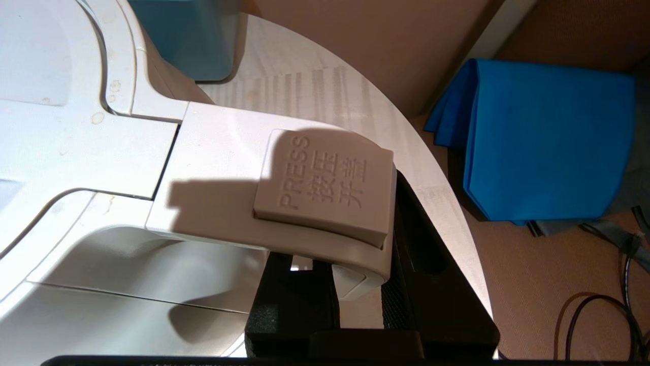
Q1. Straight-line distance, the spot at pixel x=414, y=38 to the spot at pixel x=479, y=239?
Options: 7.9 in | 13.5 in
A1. 13.5 in

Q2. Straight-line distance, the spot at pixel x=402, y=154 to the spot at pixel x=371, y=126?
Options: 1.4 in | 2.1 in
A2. 1.4 in

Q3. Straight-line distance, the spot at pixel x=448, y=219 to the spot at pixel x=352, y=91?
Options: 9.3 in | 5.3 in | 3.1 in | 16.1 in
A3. 5.3 in

